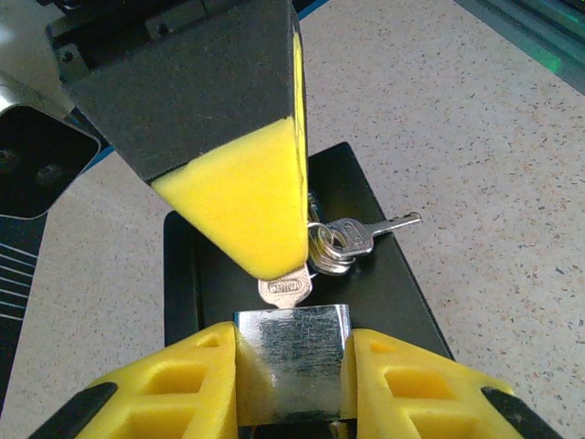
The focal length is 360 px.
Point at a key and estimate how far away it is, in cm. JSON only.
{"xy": [285, 292], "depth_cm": 9.4}
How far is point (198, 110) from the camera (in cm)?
7.6
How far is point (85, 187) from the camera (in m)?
0.61
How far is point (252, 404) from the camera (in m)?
0.08
